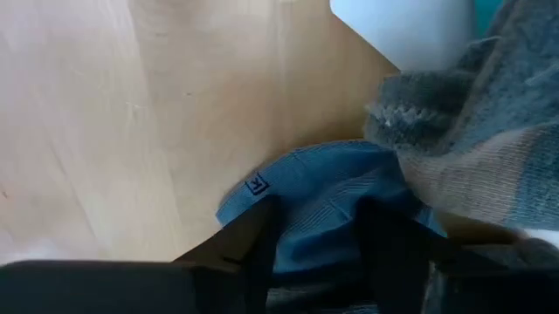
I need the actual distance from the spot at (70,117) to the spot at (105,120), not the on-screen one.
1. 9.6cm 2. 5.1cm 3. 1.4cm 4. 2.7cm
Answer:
3.
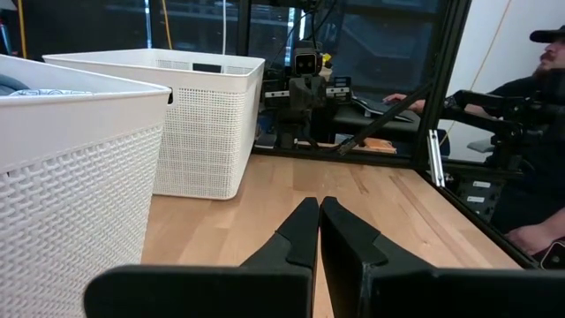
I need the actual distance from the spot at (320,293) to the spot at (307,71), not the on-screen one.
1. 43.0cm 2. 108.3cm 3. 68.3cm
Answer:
1.
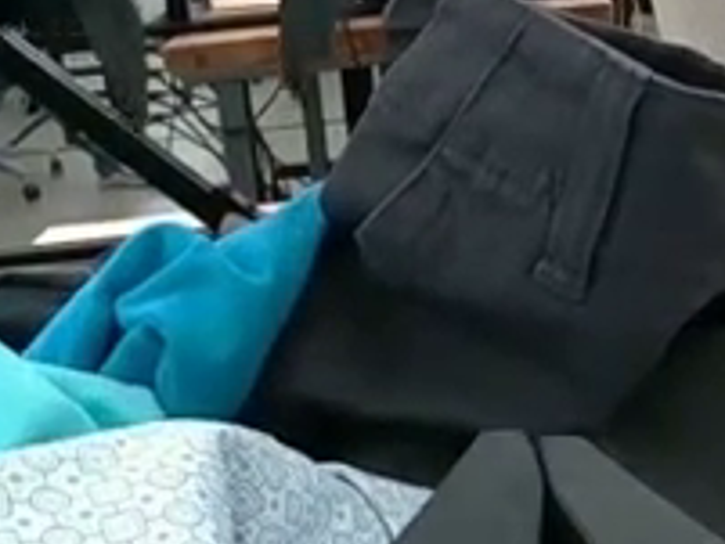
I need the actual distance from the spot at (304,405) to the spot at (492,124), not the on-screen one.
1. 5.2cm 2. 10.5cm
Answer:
2.
